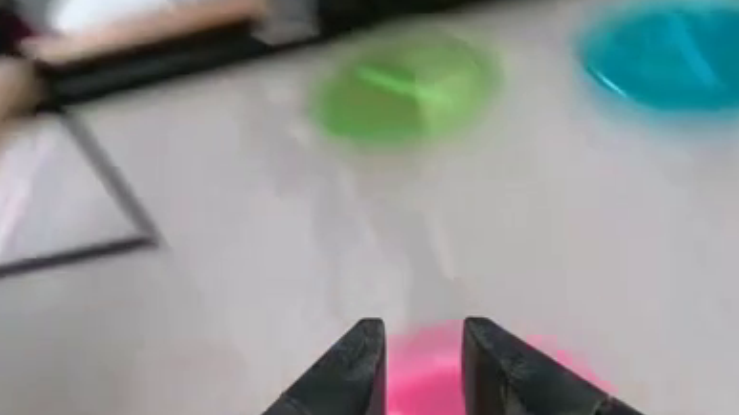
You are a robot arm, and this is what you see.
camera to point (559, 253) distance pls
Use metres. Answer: 0.346 metres
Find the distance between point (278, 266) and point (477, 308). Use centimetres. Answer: 13.0 centimetres
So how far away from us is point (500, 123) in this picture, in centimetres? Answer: 43.5 centimetres
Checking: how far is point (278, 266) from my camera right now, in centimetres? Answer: 39.1 centimetres
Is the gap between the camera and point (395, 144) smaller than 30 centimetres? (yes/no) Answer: no
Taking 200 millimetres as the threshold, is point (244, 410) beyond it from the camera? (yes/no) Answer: yes
